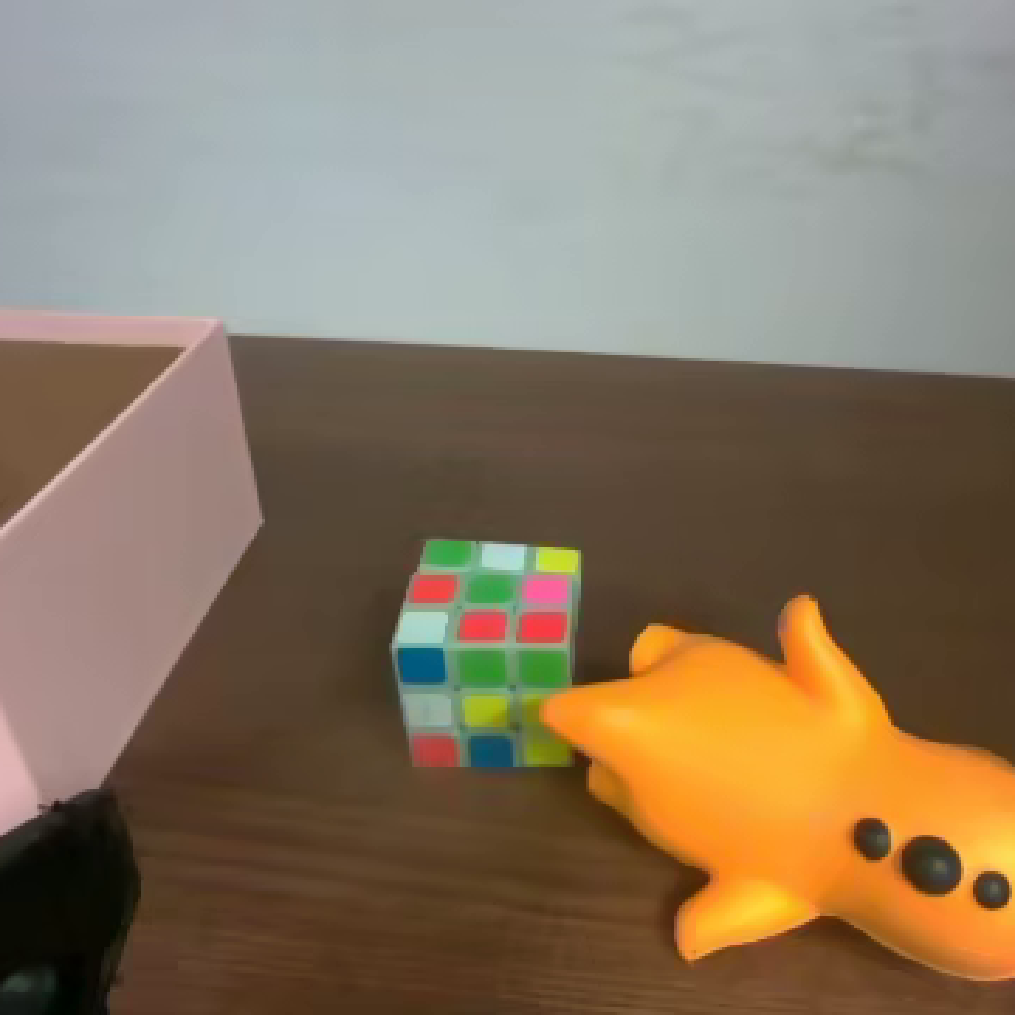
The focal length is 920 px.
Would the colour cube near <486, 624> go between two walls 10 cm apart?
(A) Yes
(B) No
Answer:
A
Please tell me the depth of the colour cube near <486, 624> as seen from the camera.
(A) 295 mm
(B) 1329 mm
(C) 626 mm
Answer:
A
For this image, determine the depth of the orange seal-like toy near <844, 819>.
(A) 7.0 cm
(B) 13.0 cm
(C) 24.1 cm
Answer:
C
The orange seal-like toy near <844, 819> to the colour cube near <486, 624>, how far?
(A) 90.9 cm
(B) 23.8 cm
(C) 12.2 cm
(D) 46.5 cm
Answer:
C
